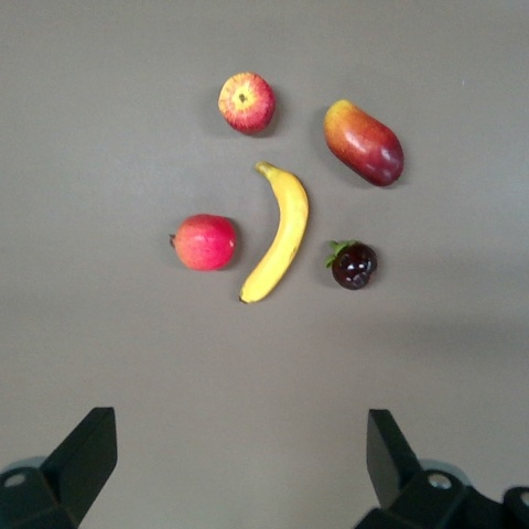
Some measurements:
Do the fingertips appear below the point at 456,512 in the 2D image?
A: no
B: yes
A
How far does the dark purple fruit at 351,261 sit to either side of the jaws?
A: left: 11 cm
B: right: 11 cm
B
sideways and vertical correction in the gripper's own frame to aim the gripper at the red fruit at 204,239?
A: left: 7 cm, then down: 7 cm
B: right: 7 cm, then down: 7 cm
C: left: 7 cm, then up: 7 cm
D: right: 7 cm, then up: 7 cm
C
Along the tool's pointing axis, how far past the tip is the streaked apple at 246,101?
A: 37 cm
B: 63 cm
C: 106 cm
A
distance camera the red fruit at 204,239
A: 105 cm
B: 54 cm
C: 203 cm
B
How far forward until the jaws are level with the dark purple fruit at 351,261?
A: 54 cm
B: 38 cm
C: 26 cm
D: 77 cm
B
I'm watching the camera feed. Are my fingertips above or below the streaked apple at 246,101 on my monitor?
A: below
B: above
A
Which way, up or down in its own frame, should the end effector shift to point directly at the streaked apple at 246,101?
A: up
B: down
A
